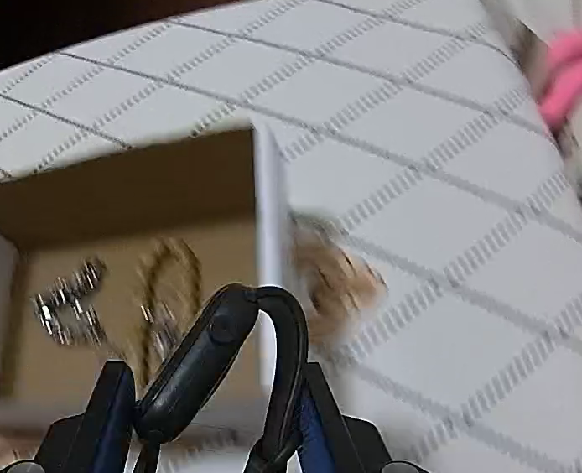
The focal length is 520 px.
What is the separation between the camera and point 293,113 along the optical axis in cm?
30.8

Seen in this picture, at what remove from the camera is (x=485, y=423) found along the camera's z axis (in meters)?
0.209

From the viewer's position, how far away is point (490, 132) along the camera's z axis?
0.919ft

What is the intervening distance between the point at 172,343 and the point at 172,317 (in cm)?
1.4

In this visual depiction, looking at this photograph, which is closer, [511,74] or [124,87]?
[511,74]

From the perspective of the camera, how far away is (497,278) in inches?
9.46

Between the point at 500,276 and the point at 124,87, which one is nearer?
the point at 500,276

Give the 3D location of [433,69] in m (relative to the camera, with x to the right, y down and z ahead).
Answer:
(0.093, -0.105, 0.309)

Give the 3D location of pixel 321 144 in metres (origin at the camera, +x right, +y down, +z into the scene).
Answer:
(0.018, -0.052, 0.294)

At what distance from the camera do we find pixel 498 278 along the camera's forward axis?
0.240 m

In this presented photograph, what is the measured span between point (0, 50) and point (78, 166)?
1.245 meters

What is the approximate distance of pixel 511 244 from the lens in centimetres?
24.7

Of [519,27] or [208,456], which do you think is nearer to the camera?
[208,456]

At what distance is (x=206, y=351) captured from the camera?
0.341 ft

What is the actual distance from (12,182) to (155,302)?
3.81 inches

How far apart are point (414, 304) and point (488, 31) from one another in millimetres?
203

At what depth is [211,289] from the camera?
10.19 inches
